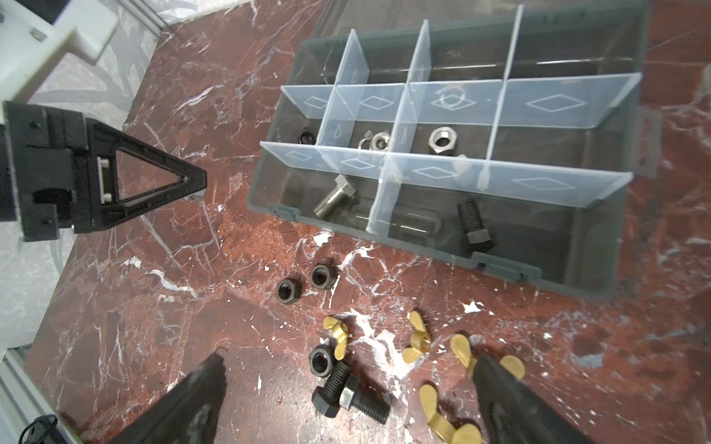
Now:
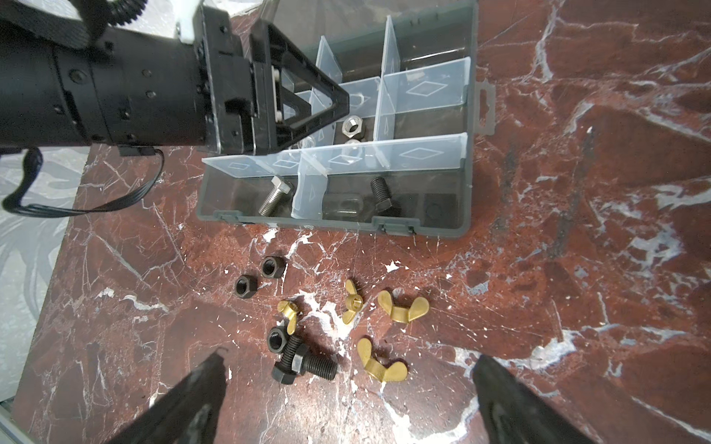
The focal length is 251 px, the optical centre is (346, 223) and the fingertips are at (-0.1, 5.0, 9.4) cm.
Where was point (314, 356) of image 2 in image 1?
[365, 392]
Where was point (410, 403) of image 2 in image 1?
out of view
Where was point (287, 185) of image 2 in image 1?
[352, 187]
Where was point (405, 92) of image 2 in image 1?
[524, 103]
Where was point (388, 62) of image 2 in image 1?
[511, 63]
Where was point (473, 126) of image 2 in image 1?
[628, 164]
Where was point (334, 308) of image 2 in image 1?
[393, 339]
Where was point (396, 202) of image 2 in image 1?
[491, 235]
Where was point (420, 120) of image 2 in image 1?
[526, 139]
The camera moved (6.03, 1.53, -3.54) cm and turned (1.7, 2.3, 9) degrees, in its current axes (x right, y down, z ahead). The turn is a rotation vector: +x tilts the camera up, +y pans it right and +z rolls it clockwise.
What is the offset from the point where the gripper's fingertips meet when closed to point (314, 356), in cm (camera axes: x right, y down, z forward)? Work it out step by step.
Match in image 1: (365, 392)
Lens distortion: small
With the camera's turn undone = (365, 392) rotated by (-1.7, -2.3, -9) degrees = (382, 398)
Shift in x = 382 - 314 = 68 px
Pixels from centre = 382 - 346 = 36 px
Depth = (focal length * move right - pixels from centre * move ahead) / shift = (251 * 6.03 - 36 * (-3.54)) / 68 = (1513.53 - (-127.44)) / 68 = 1640.97 / 68 = 24.1 cm
Right of the camera ~ -3.0 cm
Down from the camera ~ 11.9 cm
Offset = (right, down, depth) - fingertips = (-3.0, 11.9, 24.1) - (-0.1, 5.0, 9.4) = (-2.9, 6.9, 14.7) cm
Between the fingers? no
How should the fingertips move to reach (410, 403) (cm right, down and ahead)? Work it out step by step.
Match in image 1: out of view, so can't triangulate
Depth ~ 21.5 cm
Right of the camera ~ 5.6 cm
Down from the camera ~ 14.4 cm
Offset = (right, down, depth) - fingertips = (5.6, 14.4, 21.5) - (-0.1, 5.0, 9.4) = (5.7, 9.4, 12.1) cm
Between the fingers? no
